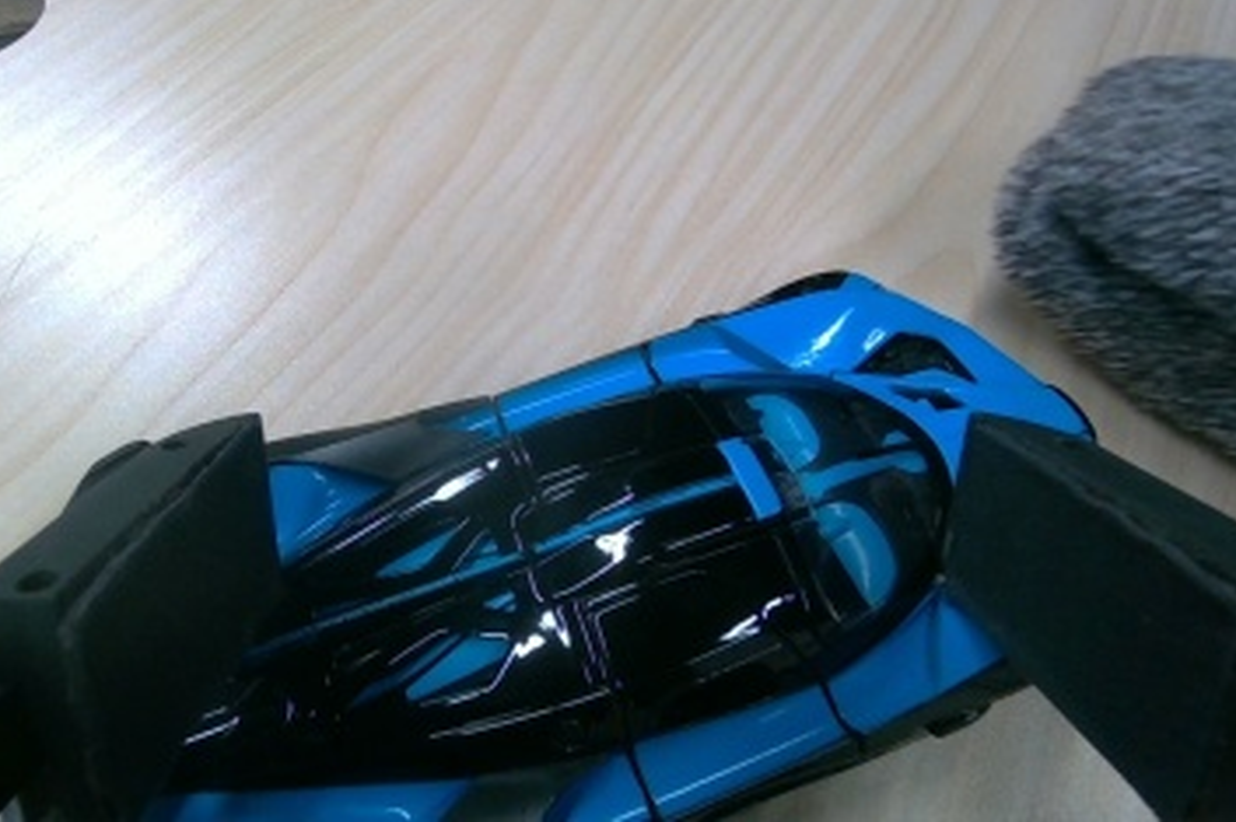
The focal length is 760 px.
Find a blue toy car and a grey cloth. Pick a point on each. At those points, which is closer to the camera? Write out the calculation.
Blue toy car: pixel (635, 578), depth ≈ 8.8 cm
Grey cloth: pixel (1160, 281), depth ≈ 12.3 cm
Comparison: 8.8 < 12.3
Closer: blue toy car
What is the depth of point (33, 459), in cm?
14.0
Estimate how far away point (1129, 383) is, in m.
0.136
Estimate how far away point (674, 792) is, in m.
0.085
